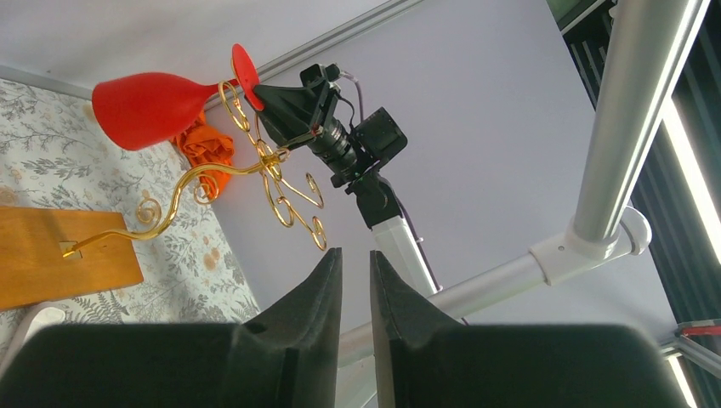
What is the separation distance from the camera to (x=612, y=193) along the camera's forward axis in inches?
6.33

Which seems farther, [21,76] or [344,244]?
[344,244]

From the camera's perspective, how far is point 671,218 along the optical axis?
2.585 metres

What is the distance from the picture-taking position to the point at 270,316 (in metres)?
0.080

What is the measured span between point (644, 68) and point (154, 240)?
73.8 centimetres

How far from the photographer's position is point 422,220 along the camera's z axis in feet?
3.066

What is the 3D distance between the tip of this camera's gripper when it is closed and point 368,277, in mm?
843

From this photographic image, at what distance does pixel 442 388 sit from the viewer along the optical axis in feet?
0.117

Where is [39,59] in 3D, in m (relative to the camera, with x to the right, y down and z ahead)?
(-0.495, -0.228, 0.555)

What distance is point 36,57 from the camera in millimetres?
550

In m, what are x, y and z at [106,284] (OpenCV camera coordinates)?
(-0.362, 0.108, 0.512)

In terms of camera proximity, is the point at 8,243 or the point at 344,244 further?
the point at 344,244

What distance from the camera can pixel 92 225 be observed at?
53.0 centimetres

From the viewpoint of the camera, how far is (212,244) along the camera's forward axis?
33.33 inches

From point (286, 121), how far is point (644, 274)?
95.2 centimetres

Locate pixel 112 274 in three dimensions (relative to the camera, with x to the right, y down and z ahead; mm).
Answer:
(-365, 98, 528)

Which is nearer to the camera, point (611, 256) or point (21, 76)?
point (611, 256)

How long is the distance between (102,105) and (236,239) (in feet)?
1.989

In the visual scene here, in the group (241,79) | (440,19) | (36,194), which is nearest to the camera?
(241,79)

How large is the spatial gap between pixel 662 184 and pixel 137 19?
312.7cm

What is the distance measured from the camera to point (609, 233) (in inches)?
7.50

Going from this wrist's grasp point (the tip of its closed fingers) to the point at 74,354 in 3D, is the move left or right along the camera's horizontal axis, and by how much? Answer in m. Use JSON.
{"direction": "left", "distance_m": 0.023}

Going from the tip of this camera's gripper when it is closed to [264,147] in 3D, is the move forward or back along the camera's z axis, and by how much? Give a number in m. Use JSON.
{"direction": "forward", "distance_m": 0.317}

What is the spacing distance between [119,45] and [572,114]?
95.6 cm

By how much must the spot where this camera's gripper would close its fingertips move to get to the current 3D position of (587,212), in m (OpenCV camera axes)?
(0.115, -0.017, 0.033)

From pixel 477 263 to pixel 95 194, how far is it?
0.819 meters

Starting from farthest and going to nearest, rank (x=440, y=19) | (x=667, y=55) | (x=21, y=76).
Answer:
(x=440, y=19), (x=21, y=76), (x=667, y=55)
